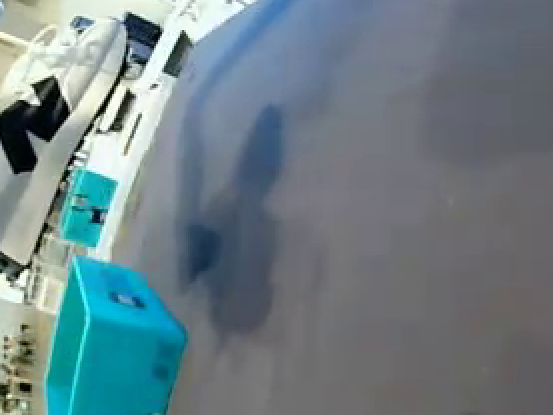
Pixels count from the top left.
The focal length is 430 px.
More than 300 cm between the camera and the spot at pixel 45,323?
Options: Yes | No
Yes
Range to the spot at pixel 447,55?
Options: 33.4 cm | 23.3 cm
33.4 cm
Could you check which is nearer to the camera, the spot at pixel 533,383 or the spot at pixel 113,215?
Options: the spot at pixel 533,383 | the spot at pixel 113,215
the spot at pixel 533,383
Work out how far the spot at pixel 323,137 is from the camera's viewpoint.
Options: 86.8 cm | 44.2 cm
44.2 cm
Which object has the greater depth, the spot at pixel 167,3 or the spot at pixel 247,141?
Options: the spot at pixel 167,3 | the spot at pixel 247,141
the spot at pixel 167,3
